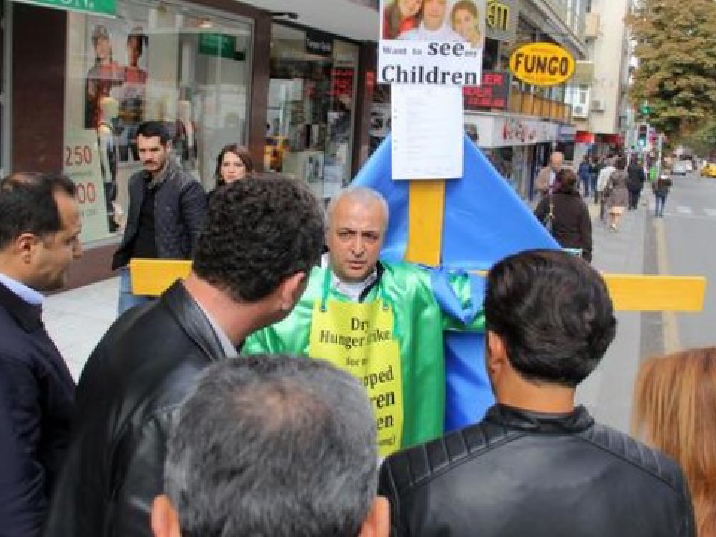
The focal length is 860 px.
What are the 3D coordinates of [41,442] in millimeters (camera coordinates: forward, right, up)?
(2170, -794, -435)

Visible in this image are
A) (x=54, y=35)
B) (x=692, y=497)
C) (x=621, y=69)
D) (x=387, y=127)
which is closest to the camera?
(x=692, y=497)

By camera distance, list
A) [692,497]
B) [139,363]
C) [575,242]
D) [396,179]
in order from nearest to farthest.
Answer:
[139,363]
[692,497]
[396,179]
[575,242]

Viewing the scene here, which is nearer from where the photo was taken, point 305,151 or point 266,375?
point 266,375

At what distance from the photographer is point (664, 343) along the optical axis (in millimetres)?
8785

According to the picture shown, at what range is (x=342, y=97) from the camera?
1584cm

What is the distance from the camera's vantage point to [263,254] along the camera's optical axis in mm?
1768

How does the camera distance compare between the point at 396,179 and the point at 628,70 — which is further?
the point at 628,70

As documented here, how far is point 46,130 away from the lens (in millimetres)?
8136

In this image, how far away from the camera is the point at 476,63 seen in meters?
3.25

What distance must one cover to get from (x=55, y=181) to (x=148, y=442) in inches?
46.8

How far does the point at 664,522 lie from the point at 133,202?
450 centimetres

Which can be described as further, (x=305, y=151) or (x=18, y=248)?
(x=305, y=151)

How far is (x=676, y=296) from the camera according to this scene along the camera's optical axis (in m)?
3.06

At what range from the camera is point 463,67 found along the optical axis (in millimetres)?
3243

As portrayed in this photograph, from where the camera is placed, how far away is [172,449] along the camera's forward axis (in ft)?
3.71

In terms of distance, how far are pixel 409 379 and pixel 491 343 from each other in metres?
1.10

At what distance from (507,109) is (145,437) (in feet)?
65.9

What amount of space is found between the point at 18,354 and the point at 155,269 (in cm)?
119

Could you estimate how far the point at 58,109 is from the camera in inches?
325

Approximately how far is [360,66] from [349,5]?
5214 mm

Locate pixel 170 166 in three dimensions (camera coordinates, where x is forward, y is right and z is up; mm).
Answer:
(5523, -1197, 654)

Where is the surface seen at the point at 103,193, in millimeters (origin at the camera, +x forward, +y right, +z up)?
(9288, -2730, 809)
